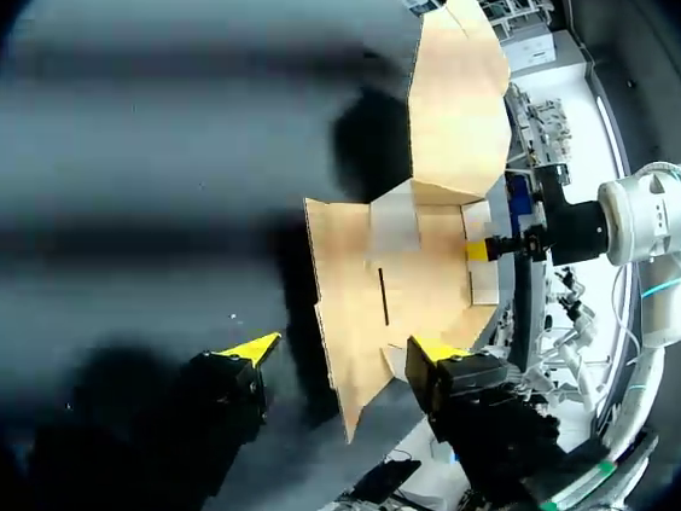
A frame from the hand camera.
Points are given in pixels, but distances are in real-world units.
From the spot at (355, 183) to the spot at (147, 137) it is 13.4 cm.
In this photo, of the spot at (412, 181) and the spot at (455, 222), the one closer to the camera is the spot at (412, 181).
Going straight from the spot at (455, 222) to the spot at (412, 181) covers 16.0 cm.
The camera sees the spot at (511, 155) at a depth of 334.0 cm.
